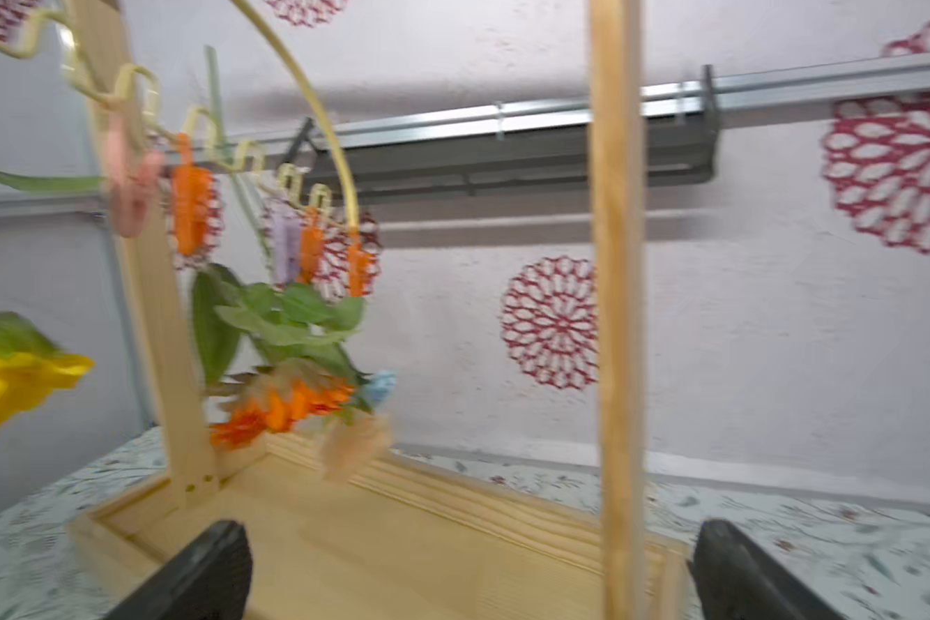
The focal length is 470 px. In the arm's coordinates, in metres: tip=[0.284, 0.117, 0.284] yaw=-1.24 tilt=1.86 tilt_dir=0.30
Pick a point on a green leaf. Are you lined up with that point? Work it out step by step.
Green leaf: pixel (214, 333)
Going straight down, the gripper lands: below the image
Offset right in the image ≈ -0.187 m
Offset up in the image ≈ 0.233 m
Image right, in the arm's axes = (cos(yaw), sin(yaw)) = (cos(-1.24), sin(-1.24)) = (0.325, -0.946)
Image up, in the arm's axes = (-sin(yaw), cos(yaw)) = (0.946, 0.325)
Move = offset right · image right + offset up · image up = -0.187 · (0.325, -0.946) + 0.233 · (0.946, 0.325) = (0.160, 0.253) m
Target = tip + move = (0.284, 0.117) + (0.160, 0.253) = (0.444, 0.370) m
Distance to move = √(0.160² + 0.253²) = 0.299 m
Lined up (within 0.02 m)? 0.299 ≥ 0.02, so no
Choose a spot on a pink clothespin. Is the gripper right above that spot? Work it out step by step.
Pink clothespin: pixel (130, 185)
Going straight down, the gripper lands: below the image
Offset right in the image ≈ -0.209 m
Offset up in the image ≈ 0.213 m
Image right, in the arm's axes = (cos(yaw), sin(yaw)) = (cos(-1.24), sin(-1.24)) = (0.325, -0.946)
Image up, in the arm's axes = (-sin(yaw), cos(yaw)) = (0.946, 0.325)
Move = offset right · image right + offset up · image up = -0.209 · (0.325, -0.946) + 0.213 · (0.946, 0.325) = (0.134, 0.267) m
Target = tip + move = (0.284, 0.117) + (0.134, 0.267) = (0.418, 0.384) m
Distance to move = √(0.134² + 0.267²) = 0.299 m
Lined up (within 0.02 m)? 0.299 ≥ 0.02, so no
